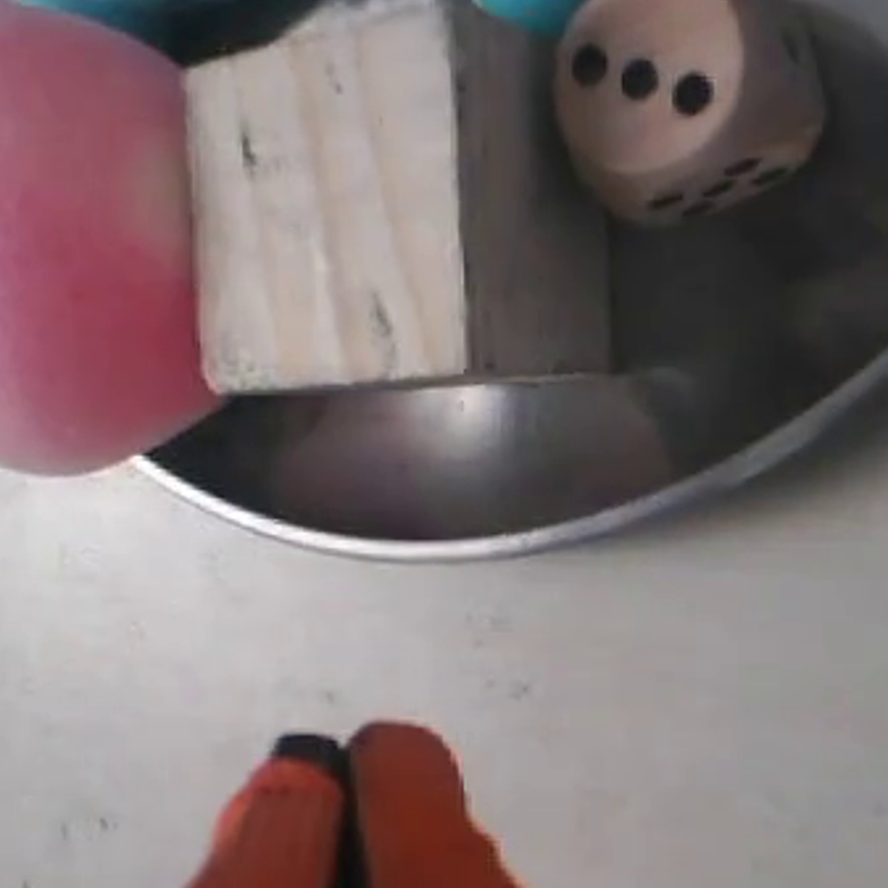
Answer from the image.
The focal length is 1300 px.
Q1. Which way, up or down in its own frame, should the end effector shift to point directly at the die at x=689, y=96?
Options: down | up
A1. up

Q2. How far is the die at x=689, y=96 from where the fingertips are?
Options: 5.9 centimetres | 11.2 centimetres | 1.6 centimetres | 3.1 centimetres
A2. 11.2 centimetres

